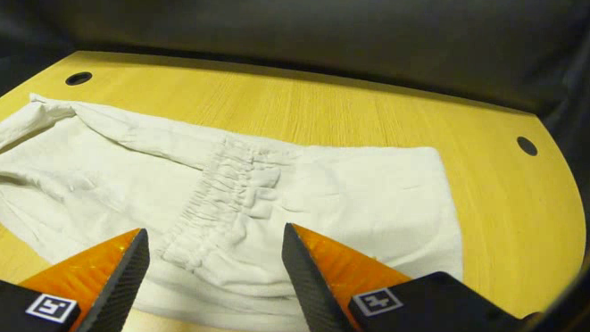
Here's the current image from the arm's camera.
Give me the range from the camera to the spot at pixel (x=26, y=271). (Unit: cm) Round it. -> 17cm.
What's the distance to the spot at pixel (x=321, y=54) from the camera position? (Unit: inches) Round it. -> 18in.
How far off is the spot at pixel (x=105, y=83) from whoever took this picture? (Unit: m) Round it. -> 0.40m.
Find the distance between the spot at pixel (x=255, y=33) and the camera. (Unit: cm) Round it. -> 41cm.
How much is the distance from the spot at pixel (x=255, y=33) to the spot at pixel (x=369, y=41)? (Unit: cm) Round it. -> 19cm.
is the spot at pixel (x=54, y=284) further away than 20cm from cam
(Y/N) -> N.
